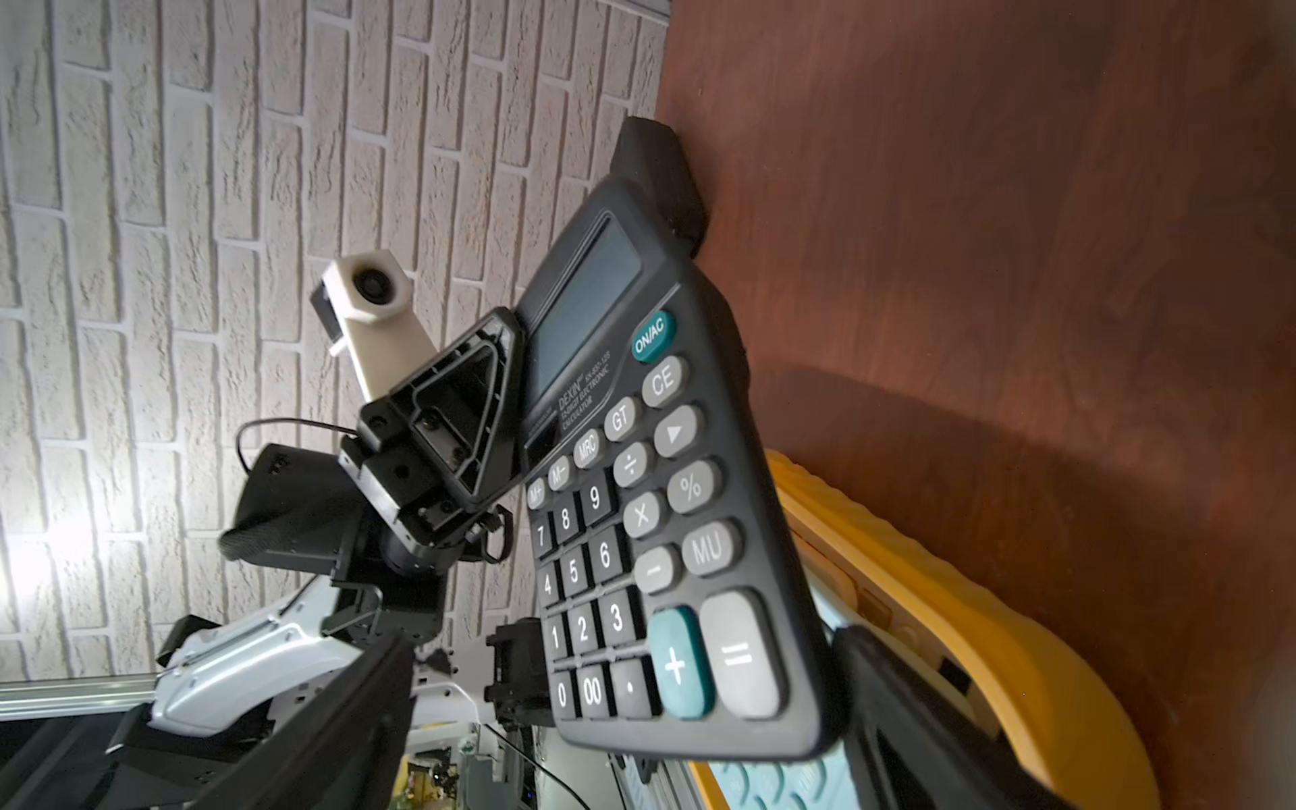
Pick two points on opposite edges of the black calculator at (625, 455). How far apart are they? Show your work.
True size ~ 16.7 cm
Edge pixels: (561, 234), (714, 757)
Apparent size = sqrt((714 - 561)**2 + (757 - 234)**2) = 545 px
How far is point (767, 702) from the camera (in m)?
0.10
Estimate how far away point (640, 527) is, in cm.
13.8
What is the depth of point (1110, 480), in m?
0.15
